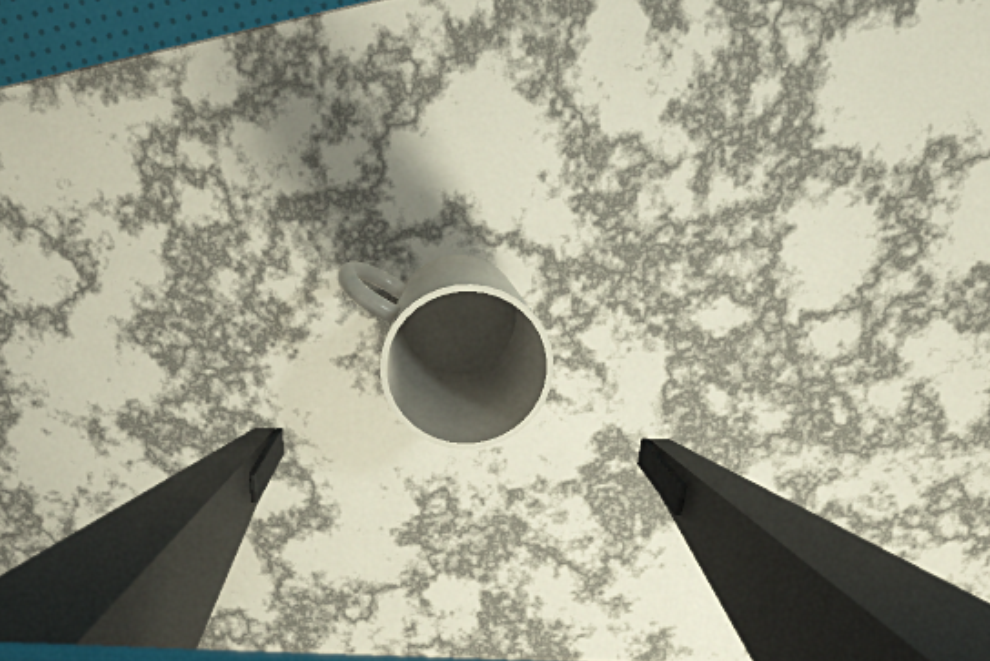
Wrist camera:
<question>How far is the mug in front of your fingers, counting only the direction they point? Give it in inches.</question>
<answer>About 8.8 inches.</answer>
<question>Euclidean distance, fingertips → the point at (818, 310)? Give it in inches.</question>
<answer>About 12.9 inches.</answer>
<question>I'm teleoperating. How do I nudge the gripper in its own frame to get to the point at (97, 172)? Give it in inches.</question>
<answer>8.4 inches left, then 2.8 inches up, then 9.1 inches forward.</answer>
<question>Does the direction the gripper faces take it within 1 inch of the mug?</question>
<answer>No.</answer>
<question>Is the point at (139, 341) less than 6 inches away from the gripper tips or not?</question>
<answer>No.</answer>
